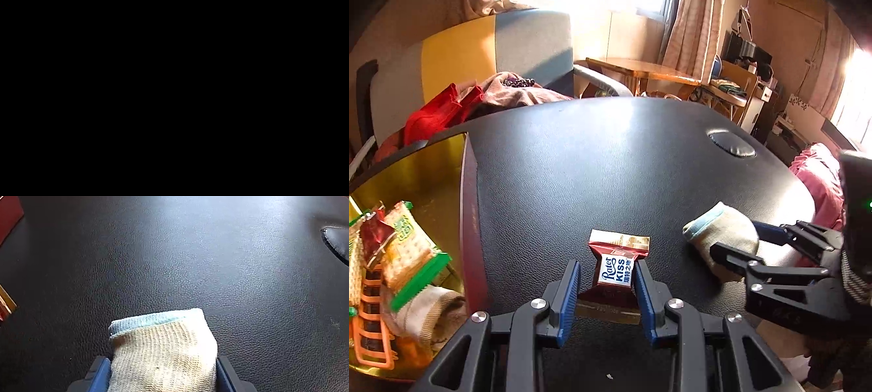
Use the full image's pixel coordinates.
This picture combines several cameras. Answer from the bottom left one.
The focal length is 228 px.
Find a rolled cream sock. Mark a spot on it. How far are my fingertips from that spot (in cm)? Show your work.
Where the fingertips would meet: pixel (162, 364), depth ≈ 12.9 cm
Rolled cream sock: pixel (161, 374), depth ≈ 10.3 cm
Ahead = object depth − fingertip depth = 10.3 − 12.9 = -2.6 cm
Right of the fingertips ≈ -0.1 cm
Down from the fingertips ≈ -0.2 cm
Distance = √(ahead² + right² + down²) = √((-2.6)² + (-0.1)² + (-0.2)²) = 2.6 cm
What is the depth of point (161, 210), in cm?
28.8
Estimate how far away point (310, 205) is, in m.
0.33
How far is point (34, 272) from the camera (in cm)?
21.6
